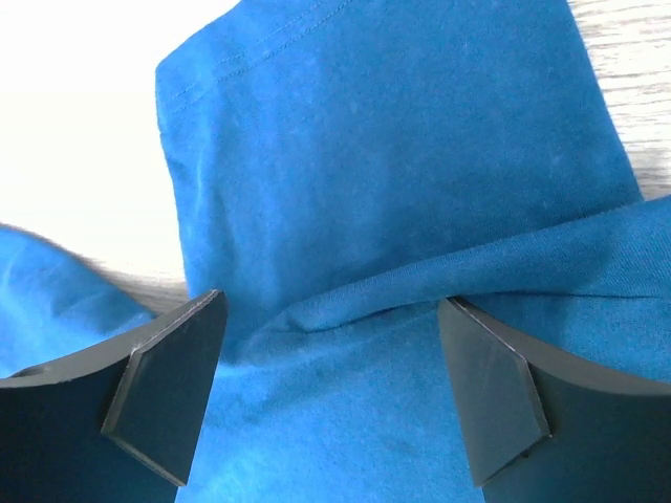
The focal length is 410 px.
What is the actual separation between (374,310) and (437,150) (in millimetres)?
62

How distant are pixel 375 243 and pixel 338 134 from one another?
4.5cm

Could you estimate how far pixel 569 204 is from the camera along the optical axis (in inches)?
5.22

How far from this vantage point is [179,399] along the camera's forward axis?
10.7cm

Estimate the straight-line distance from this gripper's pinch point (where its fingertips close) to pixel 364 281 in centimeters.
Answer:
1.5

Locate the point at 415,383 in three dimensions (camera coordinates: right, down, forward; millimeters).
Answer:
(30, 50, 155)

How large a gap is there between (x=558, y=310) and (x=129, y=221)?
0.207m

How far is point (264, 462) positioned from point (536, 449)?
0.468 feet

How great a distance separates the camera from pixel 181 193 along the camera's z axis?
0.191m

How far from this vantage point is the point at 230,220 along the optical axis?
18.3 centimetres

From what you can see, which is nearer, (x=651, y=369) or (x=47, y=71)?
(x=651, y=369)

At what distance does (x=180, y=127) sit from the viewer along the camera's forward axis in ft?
0.619

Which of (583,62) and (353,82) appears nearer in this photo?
(583,62)

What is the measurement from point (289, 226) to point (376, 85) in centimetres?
6.5

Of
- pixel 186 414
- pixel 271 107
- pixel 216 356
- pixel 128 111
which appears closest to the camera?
pixel 186 414

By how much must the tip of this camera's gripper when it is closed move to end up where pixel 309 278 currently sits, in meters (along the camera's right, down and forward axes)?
(-0.009, -0.007, 0.023)

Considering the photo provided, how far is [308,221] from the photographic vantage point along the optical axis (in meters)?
0.170

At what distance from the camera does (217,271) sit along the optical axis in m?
0.186

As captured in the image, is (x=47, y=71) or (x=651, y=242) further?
(x=47, y=71)

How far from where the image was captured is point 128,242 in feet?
0.733

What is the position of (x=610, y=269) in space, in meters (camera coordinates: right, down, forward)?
(0.082, 0.006, 0.122)

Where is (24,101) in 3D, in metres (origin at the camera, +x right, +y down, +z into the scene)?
(-0.187, -0.090, 0.243)

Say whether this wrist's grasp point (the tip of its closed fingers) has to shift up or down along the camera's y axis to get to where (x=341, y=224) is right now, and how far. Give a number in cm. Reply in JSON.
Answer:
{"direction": "up", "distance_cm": 2.8}

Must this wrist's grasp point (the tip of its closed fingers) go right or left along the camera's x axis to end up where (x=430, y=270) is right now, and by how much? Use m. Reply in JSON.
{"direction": "right", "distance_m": 0.034}

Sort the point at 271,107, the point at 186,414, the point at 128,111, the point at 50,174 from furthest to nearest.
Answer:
1. the point at 50,174
2. the point at 128,111
3. the point at 271,107
4. the point at 186,414

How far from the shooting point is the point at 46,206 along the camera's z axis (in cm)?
25.0

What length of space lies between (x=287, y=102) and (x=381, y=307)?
0.298ft
